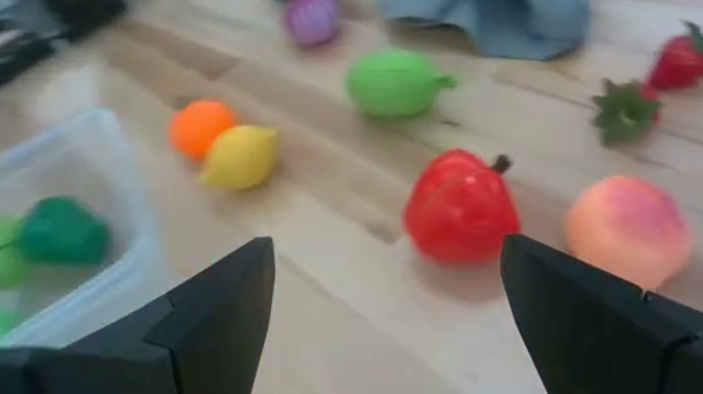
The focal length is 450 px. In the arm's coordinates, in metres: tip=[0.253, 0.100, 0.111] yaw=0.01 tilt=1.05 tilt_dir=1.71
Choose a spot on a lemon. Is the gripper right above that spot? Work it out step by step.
Lemon: pixel (241, 158)
Going straight down, the gripper lands at: (434, 392)
Gap right in the image ≈ -0.110 m
Gap up in the image ≈ 0.147 m
Image right, in the arm's axes = (cos(yaw), sin(yaw)) = (cos(0.01), sin(0.01)) = (1.000, 0.010)
Image up, in the arm's axes = (-sin(yaw), cos(yaw)) = (-0.010, 1.000)
Move = gap right × image right + gap up × image up = -0.110 × (1.000, 0.010) + 0.147 × (-0.010, 1.000) = (-0.111, 0.146) m
Target = tip + move = (0.253, 0.100) + (-0.111, 0.146) = (0.142, 0.246) m
Distance to move = √((-0.111)² + 0.146²) = 0.183 m
Lined up (within 0.02 m)? 0.183 ≥ 0.02, so no
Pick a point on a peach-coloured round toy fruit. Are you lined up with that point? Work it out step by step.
Peach-coloured round toy fruit: pixel (627, 229)
Going straight down, the gripper lands at: (434, 392)
Gap right in the image ≈ 0.095 m
Gap up in the image ≈ 0.052 m
Image right, in the arm's axes = (cos(yaw), sin(yaw)) = (cos(0.01), sin(0.01)) = (1.000, 0.010)
Image up, in the arm's axes = (-sin(yaw), cos(yaw)) = (-0.010, 1.000)
Move = gap right × image right + gap up × image up = 0.095 × (1.000, 0.010) + 0.052 × (-0.010, 1.000) = (0.094, 0.053) m
Target = tip + move = (0.253, 0.100) + (0.094, 0.053) = (0.347, 0.153) m
Distance to move = √(0.094² + 0.053²) = 0.108 m
Lined up (within 0.02 m)? 0.108 ≥ 0.02, so no
